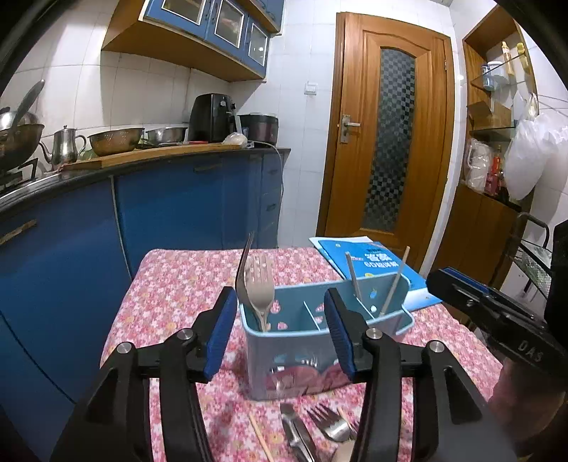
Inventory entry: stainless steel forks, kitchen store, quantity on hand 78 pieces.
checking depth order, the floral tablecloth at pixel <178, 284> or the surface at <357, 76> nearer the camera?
The floral tablecloth at pixel <178, 284>.
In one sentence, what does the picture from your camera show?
It shows black gripper fingers in front of a light blue utensil caddy on a patterned tablecloth in a kitchen with blue cabinets and a wooden door.
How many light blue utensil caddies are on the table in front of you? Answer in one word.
One
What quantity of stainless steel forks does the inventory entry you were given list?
The entry lists 78 pieces.
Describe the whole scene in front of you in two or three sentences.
You are in a kitchen, looking over a table covered with a pink and white patterned cloth, where a light blue caddy holds some utensils and more utensils lie in front of it. Behind the table are dark blue cabinets with metal bowls and a metal kettle on the counter. A brown wooden door with a dark patterned panel stands against the white tiled wall.
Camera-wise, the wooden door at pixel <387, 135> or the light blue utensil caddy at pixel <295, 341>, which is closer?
The light blue utensil caddy.
